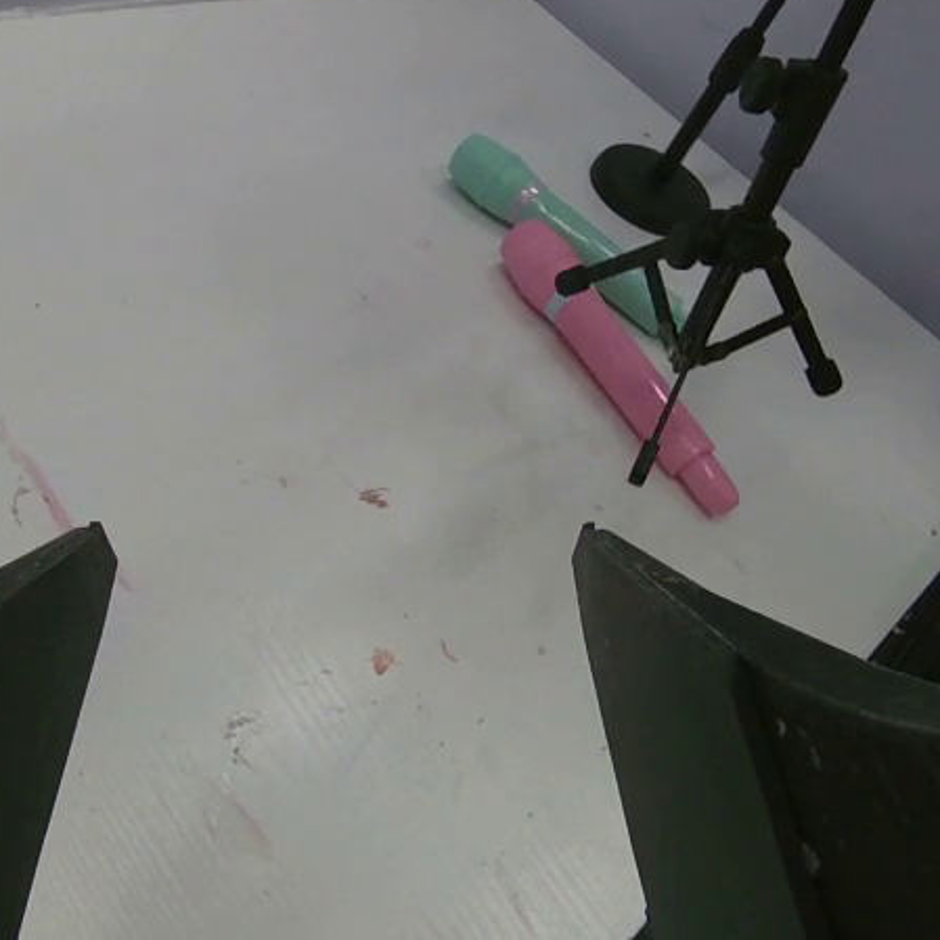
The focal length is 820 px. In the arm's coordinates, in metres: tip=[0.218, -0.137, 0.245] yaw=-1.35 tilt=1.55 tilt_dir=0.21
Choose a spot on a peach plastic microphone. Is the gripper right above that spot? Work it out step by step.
Peach plastic microphone: pixel (534, 254)
Going straight down, the gripper lands at: (206, 846)
Offset right in the image ≈ 0.171 m
Offset up in the image ≈ 0.370 m
Image right, in the arm's axes = (cos(yaw), sin(yaw)) = (cos(-1.35), sin(-1.35)) = (0.219, -0.976)
Image up, in the arm's axes = (-sin(yaw), cos(yaw)) = (0.976, 0.219)
Move = offset right × image right + offset up × image up = 0.171 × (0.219, -0.976) + 0.370 × (0.976, 0.219) = (0.399, -0.086) m
Target = tip + move = (0.218, -0.137) + (0.399, -0.086) = (0.617, -0.223) m
Distance to move = √(0.399² + (-0.086)²) = 0.408 m
Lined up (within 0.02 m)? 0.408 ≥ 0.02, so no
